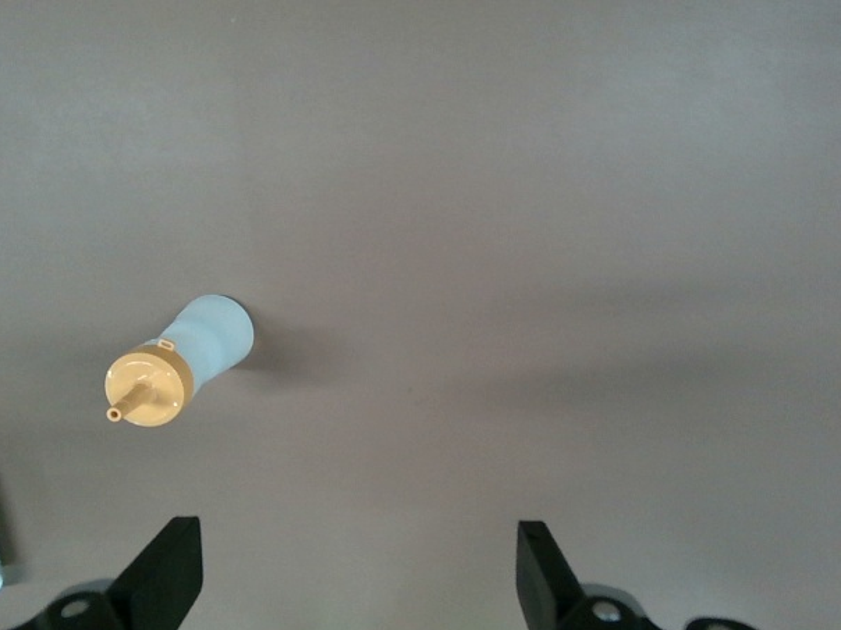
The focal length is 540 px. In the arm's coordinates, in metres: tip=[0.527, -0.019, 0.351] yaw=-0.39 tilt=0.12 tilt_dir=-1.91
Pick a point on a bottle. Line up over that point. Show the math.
Bottle: pixel (159, 376)
Going straight down, the gripper lands at: (381, 311)
Offset right in the image ≈ -0.146 m
Offset up in the image ≈ -0.013 m
Image right, in the arm's axes = (cos(yaw), sin(yaw)) = (cos(-0.39), sin(-0.39)) = (0.925, -0.380)
Image up, in the arm's axes = (-sin(yaw), cos(yaw)) = (0.380, 0.925)
Move = offset right × image right + offset up × image up = -0.146 × (0.925, -0.380) + (-0.013) × (0.380, 0.925) = (-0.140, 0.043) m
New position = tip + move = (0.527, -0.019) + (-0.140, 0.043) = (0.387, 0.024) m
Length of the move = √((-0.140)² + 0.043²) = 0.146 m
Lined up to begin with (within 0.02 m)? 0.146 ≥ 0.02, so no
